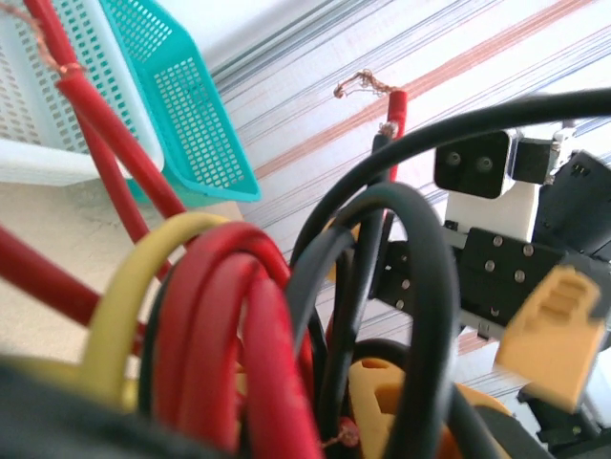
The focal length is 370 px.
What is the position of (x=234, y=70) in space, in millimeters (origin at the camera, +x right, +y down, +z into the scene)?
(-158, -367, 869)

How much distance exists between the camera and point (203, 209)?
0.66 metres

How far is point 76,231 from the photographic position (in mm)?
386

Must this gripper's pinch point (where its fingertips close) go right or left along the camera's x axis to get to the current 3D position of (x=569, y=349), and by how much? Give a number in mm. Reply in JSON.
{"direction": "right", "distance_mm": 99}

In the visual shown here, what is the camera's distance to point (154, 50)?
2.161ft

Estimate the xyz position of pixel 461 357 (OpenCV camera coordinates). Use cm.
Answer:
(33.4, 27.1, 77.1)

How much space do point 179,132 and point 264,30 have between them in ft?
1.20

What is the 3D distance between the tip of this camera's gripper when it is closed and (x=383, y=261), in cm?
17.1

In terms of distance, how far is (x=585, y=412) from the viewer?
439mm

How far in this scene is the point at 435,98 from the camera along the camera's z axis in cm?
77.5

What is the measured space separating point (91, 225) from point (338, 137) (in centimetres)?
56.0

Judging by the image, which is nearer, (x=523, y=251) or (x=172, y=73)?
(x=523, y=251)

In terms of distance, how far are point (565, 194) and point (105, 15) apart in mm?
490

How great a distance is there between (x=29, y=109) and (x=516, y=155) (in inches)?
17.96

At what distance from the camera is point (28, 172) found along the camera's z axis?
0.31 m

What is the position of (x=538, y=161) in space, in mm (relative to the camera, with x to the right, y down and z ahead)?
(122, -34, 189)

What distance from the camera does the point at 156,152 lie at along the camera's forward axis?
395mm

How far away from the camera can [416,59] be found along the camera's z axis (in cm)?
78.2

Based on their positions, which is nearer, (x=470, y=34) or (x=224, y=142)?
(x=224, y=142)

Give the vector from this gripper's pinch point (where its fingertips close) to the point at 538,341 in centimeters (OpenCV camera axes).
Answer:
(8.9, 0.9, 4.5)

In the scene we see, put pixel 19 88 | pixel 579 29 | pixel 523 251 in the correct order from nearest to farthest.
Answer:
pixel 523 251
pixel 19 88
pixel 579 29

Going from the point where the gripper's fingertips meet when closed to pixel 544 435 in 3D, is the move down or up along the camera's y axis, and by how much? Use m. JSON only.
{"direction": "down", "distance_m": 0.219}

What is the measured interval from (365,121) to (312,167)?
152mm

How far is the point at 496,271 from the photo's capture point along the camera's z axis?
21.0 cm

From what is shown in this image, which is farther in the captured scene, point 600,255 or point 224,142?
point 224,142

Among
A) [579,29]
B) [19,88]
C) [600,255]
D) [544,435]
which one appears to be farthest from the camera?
[579,29]

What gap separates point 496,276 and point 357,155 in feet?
2.09
